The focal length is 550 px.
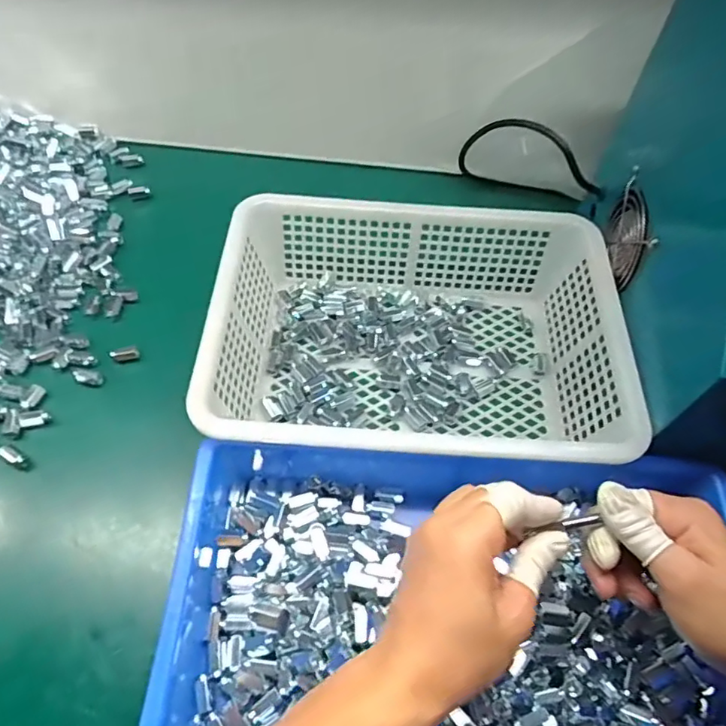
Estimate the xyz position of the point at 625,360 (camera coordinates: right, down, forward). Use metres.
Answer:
(0.194, -0.002, 0.408)

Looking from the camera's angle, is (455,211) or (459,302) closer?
(455,211)

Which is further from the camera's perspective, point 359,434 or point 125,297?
point 125,297

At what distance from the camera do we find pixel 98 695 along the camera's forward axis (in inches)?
14.08

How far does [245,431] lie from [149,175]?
1.261 feet

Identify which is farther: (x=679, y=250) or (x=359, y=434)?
(x=679, y=250)

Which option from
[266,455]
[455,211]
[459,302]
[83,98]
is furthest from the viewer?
[83,98]

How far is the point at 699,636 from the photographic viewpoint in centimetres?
28.1

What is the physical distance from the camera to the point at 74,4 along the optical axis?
0.558 meters

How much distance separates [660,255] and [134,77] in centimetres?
57.8

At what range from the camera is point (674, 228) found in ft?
1.629

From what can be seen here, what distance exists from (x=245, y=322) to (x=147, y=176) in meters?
0.270

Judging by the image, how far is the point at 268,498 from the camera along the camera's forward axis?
40.6 centimetres

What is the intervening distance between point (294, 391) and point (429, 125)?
295mm

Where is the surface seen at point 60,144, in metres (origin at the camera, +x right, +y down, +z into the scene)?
(-0.336, -0.242, 0.614)

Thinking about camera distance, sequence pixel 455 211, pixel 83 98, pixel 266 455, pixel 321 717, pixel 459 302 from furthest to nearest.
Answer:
pixel 83 98, pixel 459 302, pixel 455 211, pixel 266 455, pixel 321 717

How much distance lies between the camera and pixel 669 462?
0.384m

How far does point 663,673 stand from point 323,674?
0.723 feet

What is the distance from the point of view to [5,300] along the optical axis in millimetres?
502

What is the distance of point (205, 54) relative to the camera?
575 mm

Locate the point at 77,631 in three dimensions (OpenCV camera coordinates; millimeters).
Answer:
(-195, 183, 377)

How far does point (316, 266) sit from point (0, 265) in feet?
0.965

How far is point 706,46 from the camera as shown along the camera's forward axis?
37.9cm
